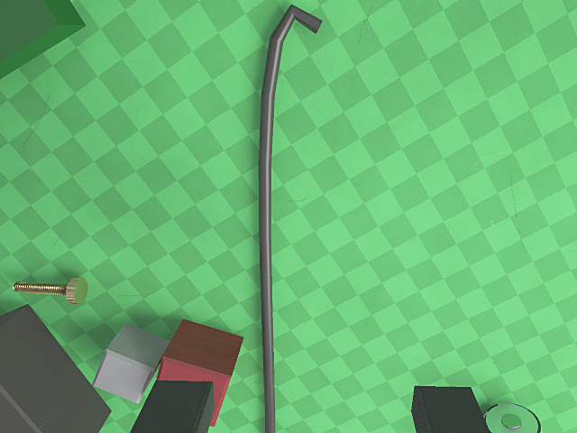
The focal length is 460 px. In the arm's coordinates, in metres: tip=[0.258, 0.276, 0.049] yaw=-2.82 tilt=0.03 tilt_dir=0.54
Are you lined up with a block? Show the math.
Block: at (201, 358)
Where the gripper would land: (323, 255)
Gap right in the image: about -0.052 m
Gap up in the image: about -0.041 m
Image right, in the arm's axes = (cos(yaw), sin(yaw)) = (cos(-2.82), sin(-2.82)) = (-0.949, -0.316)
Image up, in the arm's axes = (-sin(yaw), cos(yaw)) = (0.316, -0.949)
Move = gap right * image right + gap up * image up = -0.052 * (-0.949, -0.316) + (-0.041) * (0.316, -0.949) = (0.036, 0.055) m
Target = tip + move = (0.258, 0.276) + (0.036, 0.055) = (0.294, 0.331) m
Length of the move = sqrt(0.036^2 + 0.055^2) = 0.066 m
Lined up (within 0.02 m)? 0.066 >= 0.02, so no
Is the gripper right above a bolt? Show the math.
Bolt: at (71, 290)
Where the gripper would land: (323, 255)
Gap right in the image: about -0.112 m
Gap up in the image: about -0.016 m
Image right, in the arm's axes = (cos(yaw), sin(yaw)) = (cos(-2.82), sin(-2.82)) = (-0.949, -0.316)
Image up, in the arm's axes = (-sin(yaw), cos(yaw)) = (0.316, -0.949)
Move = gap right * image right + gap up * image up = -0.112 * (-0.949, -0.316) + (-0.016) * (0.316, -0.949) = (0.101, 0.051) m
Target = tip + move = (0.258, 0.276) + (0.101, 0.051) = (0.359, 0.327) m
Length of the move = sqrt(0.101^2 + 0.051^2) = 0.113 m
Lined up (within 0.02 m)? 0.113 >= 0.02, so no
